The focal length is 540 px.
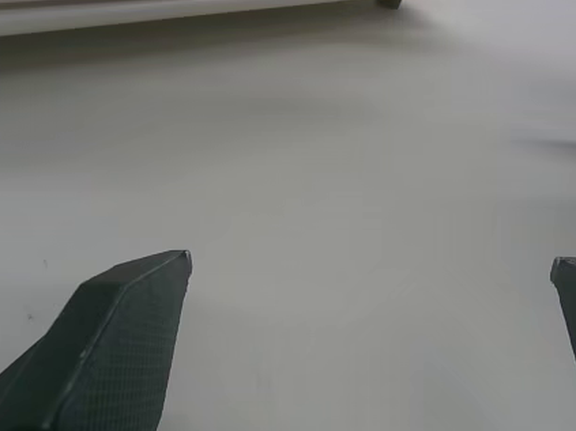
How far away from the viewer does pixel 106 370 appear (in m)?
0.07

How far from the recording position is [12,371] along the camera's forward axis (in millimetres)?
66

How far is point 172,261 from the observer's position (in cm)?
9.4

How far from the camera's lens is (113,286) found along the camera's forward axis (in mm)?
76

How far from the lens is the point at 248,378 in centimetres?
10.7

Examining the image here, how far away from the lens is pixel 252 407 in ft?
0.34

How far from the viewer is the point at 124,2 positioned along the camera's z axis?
0.630ft

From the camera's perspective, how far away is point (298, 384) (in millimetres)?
109

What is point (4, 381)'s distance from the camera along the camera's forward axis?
6.4 centimetres
